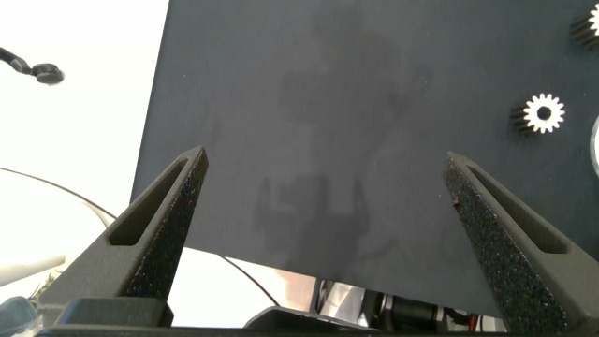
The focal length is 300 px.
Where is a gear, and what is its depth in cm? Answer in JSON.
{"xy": [537, 115], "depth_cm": 33.5}
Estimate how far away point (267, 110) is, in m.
0.36
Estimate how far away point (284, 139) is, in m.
0.36
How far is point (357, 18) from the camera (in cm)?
35.9
